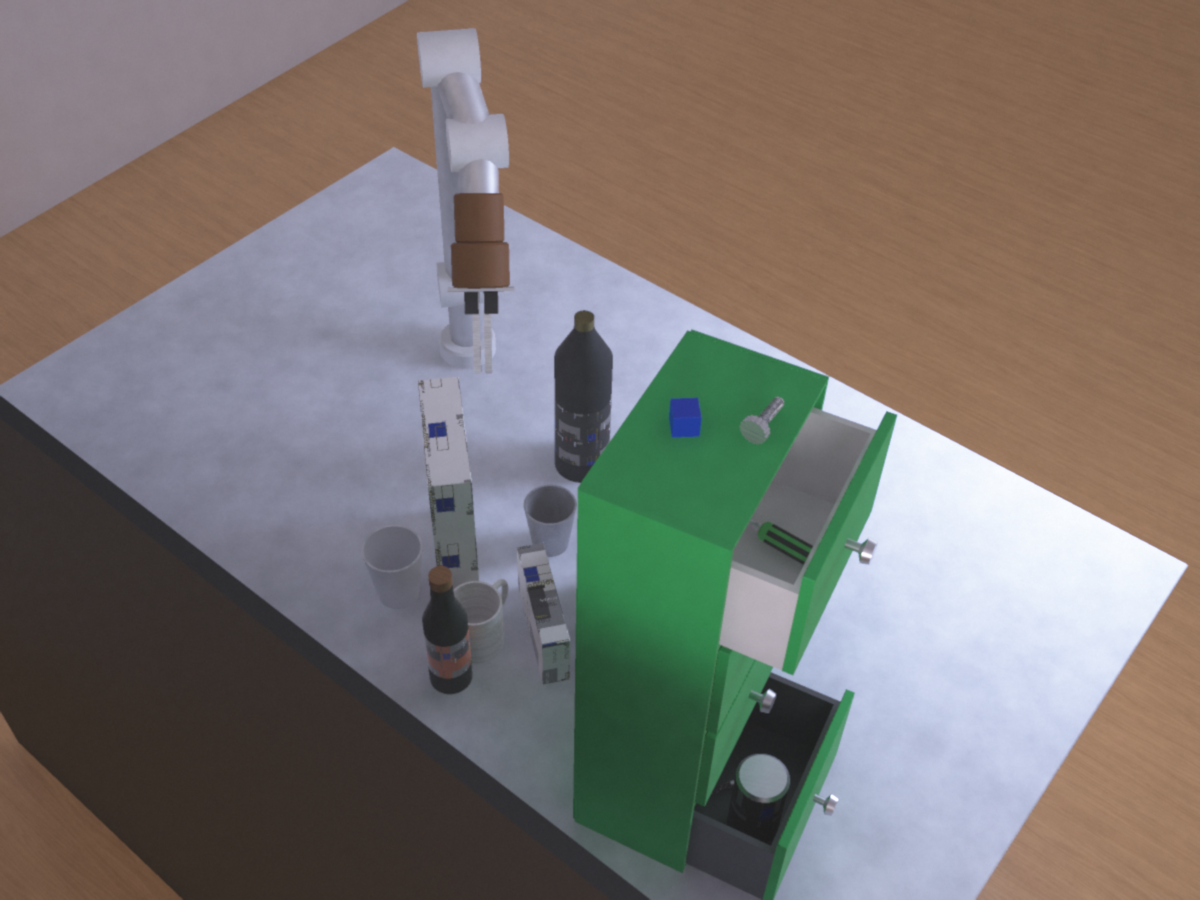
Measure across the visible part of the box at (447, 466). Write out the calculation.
Real size ≈ 29.0 cm
Edge pixels: (439, 379), (459, 584)
Size in the image = sqrt((459 - 439)^2 + (584 - 379)^2) = 206 px
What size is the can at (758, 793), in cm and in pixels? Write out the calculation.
Real size ≈ 10.6 cm
Edge pixels: (748, 835), (768, 755)
Size in the image = sqrt((768 - 748)^2 + (835 - 755)^2) = 82 px
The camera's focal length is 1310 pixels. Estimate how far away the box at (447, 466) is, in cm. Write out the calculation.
Distance from the camera = focal length * real size / size in the image = 1310 * 29.0 / 206 = 184.4 cm
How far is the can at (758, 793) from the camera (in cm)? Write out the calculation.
Distance from the camera = focal length * real size / size in the image = 1310 * 10.6 / 82 = 169.3 cm
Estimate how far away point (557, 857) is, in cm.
105.3
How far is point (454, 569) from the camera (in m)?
1.828
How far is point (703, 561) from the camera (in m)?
1.195
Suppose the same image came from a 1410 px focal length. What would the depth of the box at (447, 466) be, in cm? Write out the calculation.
Distance from the camera = focal length * real size / size in the image = 1410 * 29.0 / 206 = 198.5 cm
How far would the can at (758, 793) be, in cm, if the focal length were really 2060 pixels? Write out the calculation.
Distance from the camera = focal length * real size / size in the image = 2060 * 10.6 / 82 = 266.3 cm
